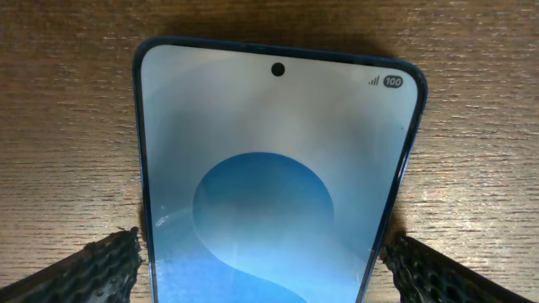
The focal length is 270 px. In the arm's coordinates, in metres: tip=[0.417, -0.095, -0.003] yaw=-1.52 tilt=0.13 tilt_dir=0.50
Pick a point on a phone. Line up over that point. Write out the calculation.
Phone: pixel (278, 125)
Going straight down, the gripper lands at: (267, 248)
Gap right in the picture ≈ 0.003 m
Gap up in the picture ≈ 0.046 m
Picture right, in the arm's axes = (cos(yaw), sin(yaw)) = (cos(-1.52), sin(-1.52)) = (0.051, -0.999)
Picture up, in the arm's axes = (-sin(yaw), cos(yaw)) = (0.999, 0.051)
Move = gap right × picture right + gap up × picture up = 0.003 × (0.051, -0.999) + 0.046 × (0.999, 0.051) = (0.046, -0.001) m
Goal = tip + move = (0.417, -0.095) + (0.046, -0.001) = (0.463, -0.096) m
Length of the move = √(0.046² + (-0.001)²) = 0.046 m
Lined up to begin with (within 0.02 m)? 0.046 ≥ 0.02, so no
